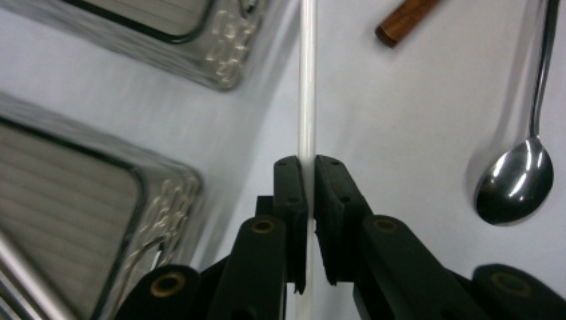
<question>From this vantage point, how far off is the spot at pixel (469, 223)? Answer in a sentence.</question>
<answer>It's roughly 17.4 cm from the lens.</answer>
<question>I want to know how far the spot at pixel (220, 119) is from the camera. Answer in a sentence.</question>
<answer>I'd say 18.1 cm.</answer>
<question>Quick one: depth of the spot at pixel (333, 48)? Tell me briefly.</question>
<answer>Around 17.9 cm.</answer>
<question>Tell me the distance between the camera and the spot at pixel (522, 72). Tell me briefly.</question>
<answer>Approximately 17.3 cm.</answer>
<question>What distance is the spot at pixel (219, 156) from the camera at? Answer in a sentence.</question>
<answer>The camera is 18.0 cm from the spot at pixel (219, 156).</answer>
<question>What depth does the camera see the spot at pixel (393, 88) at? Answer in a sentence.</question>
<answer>The spot at pixel (393, 88) sits about 17.7 cm away.</answer>
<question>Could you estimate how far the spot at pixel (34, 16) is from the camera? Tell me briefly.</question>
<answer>Somewhere near 17.6 cm.</answer>
